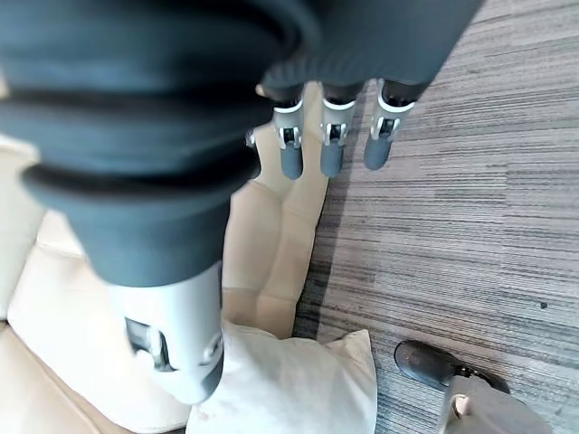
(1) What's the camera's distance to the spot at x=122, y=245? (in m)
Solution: The spot at x=122, y=245 sits about 0.05 meters away.
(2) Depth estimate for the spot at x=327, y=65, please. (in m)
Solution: Close to 0.07 meters.
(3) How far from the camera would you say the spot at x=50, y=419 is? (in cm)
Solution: Roughly 46 centimeters.
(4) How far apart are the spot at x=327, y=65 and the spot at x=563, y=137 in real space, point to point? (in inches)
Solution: Roughly 29 inches.
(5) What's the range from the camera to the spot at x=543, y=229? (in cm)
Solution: Its depth is about 53 centimeters.
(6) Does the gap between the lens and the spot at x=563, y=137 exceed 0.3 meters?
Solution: yes
